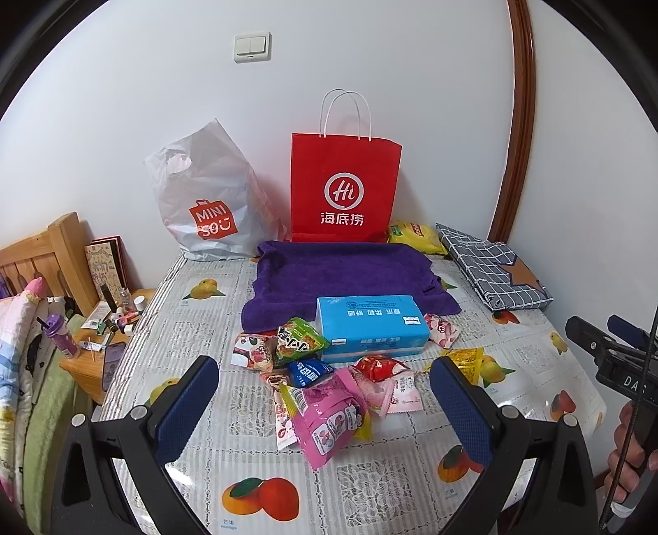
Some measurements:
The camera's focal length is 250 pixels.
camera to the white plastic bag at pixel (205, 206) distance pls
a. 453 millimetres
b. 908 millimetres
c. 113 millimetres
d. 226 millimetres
a
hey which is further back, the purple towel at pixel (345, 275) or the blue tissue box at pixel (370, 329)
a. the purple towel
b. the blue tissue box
a
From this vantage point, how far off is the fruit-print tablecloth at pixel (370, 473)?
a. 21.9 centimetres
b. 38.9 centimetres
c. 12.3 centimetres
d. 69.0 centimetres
a
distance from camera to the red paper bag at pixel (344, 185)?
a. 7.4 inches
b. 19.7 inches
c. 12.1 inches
b
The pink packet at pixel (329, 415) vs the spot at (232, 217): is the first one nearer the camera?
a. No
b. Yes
b
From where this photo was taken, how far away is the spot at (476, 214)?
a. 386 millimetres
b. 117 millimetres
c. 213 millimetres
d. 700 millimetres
d
